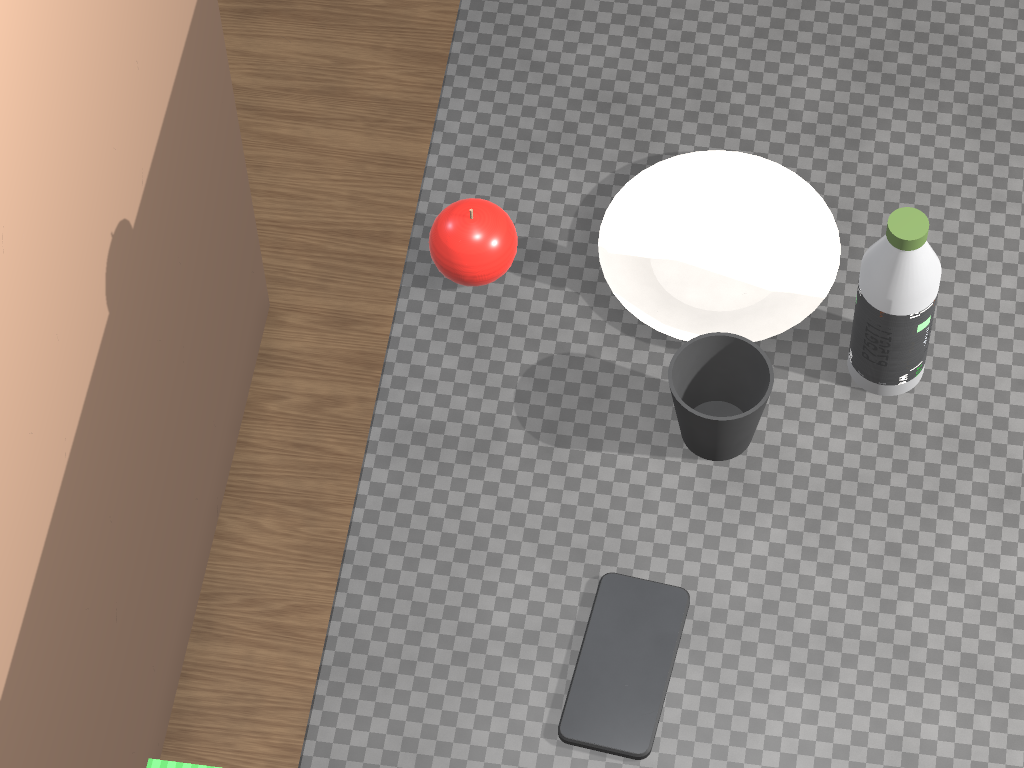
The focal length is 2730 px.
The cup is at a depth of 2.10 m.
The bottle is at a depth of 2.01 m.
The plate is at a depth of 2.19 m.
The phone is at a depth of 1.98 m.
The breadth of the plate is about 0.19 m.
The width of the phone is 0.07 m.
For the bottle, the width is 0.06 m.
